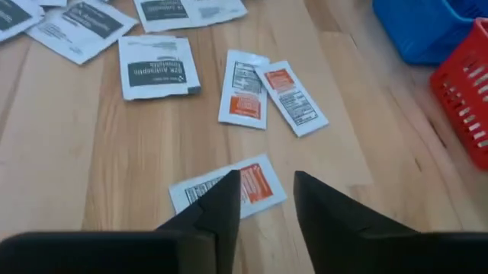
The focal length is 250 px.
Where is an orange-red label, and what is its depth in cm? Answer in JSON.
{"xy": [256, 189], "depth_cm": 14.8}
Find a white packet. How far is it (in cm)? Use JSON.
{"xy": [306, 118], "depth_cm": 18.1}
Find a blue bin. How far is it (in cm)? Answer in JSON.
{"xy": [428, 25], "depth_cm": 20.7}
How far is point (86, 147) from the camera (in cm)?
13.7
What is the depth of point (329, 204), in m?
0.074
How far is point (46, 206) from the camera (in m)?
0.120
